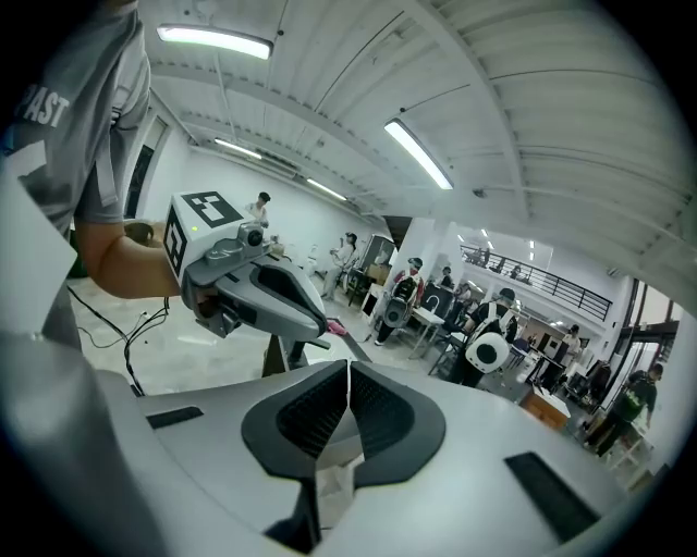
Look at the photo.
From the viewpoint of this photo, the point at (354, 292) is 4.0 m away.
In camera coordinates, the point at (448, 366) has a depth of 2.3 m.
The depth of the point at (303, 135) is 2.3 m.
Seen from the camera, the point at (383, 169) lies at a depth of 2.4 m.
